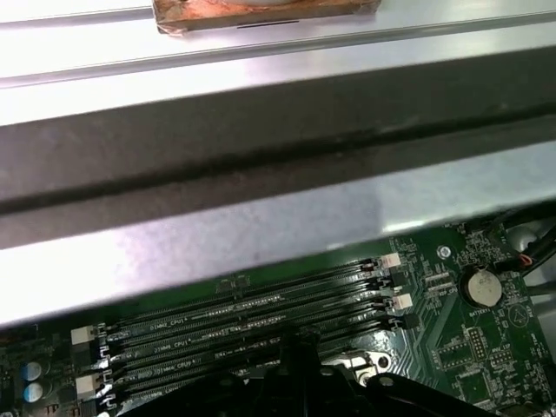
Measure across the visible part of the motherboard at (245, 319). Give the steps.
Actual span ≈ 25.9 cm
Edges: (54, 320), (536, 319)
Span in pixels = √((536 - 54)² + (320 - 319)²) = 482 px
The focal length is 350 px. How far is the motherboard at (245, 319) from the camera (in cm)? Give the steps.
Distance = focal length · actual span / span in pixels = 350 · 25.9 / 482 = 18.8 cm
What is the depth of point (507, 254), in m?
0.201
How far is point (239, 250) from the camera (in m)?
0.034
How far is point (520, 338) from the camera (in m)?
0.191
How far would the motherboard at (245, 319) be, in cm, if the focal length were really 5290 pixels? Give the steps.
Distance = focal length · actual span / span in pixels = 5290 · 25.9 / 482 = 284.3 cm
